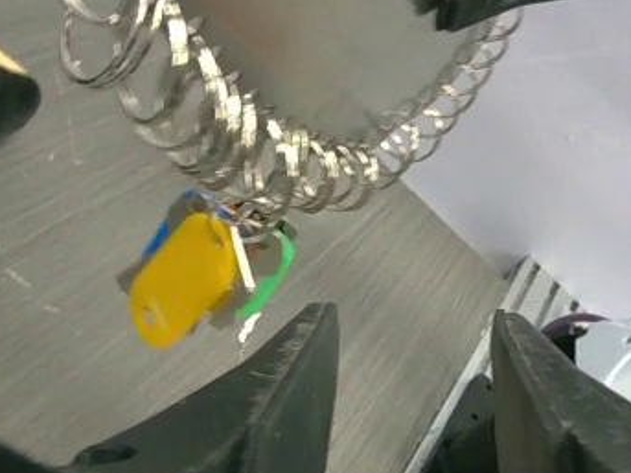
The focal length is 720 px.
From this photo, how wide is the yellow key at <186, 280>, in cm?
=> Around 1.9 centimetres across.
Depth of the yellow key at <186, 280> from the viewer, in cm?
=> Depth: 17.2 centimetres.
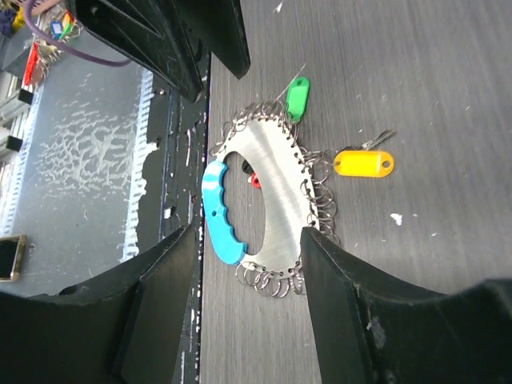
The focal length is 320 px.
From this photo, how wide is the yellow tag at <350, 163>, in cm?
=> Around 2.2 centimetres across.
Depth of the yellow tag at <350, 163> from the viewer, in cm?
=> Depth: 26.5 centimetres.
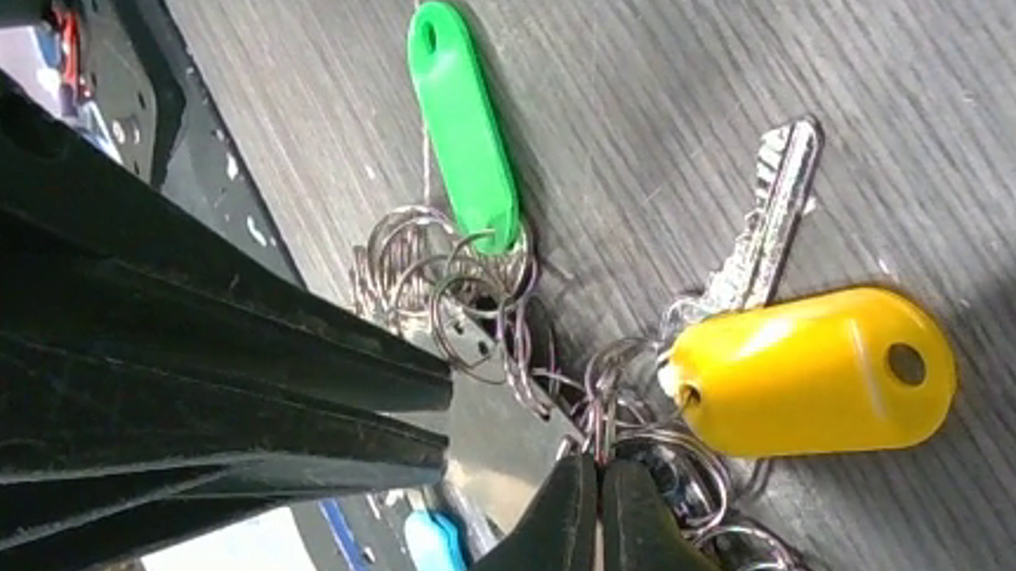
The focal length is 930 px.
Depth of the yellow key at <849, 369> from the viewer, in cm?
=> Depth: 11.8 centimetres.
